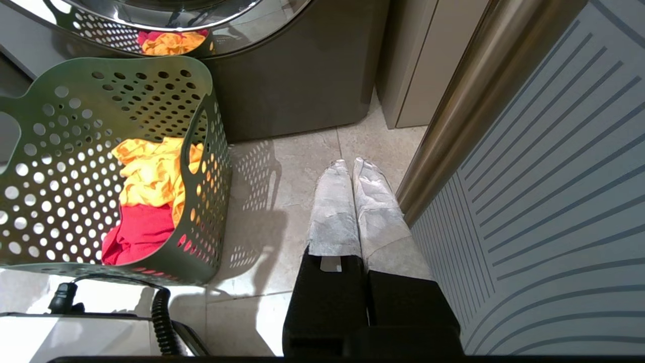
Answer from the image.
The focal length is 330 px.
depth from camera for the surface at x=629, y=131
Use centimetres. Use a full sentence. The surface at x=629, y=131 appears at a camera distance of 15cm.
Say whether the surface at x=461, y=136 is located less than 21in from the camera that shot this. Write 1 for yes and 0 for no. 1
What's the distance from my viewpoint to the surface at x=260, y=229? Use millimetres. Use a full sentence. From where the picture was taken, the surface at x=260, y=229 is about 739mm away.
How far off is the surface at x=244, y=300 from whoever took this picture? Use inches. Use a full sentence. The range from the camera to the surface at x=244, y=300 is 26in.
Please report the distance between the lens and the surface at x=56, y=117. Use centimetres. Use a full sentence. The depth of the surface at x=56, y=117 is 56cm.
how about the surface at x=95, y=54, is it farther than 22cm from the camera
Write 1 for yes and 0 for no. 1
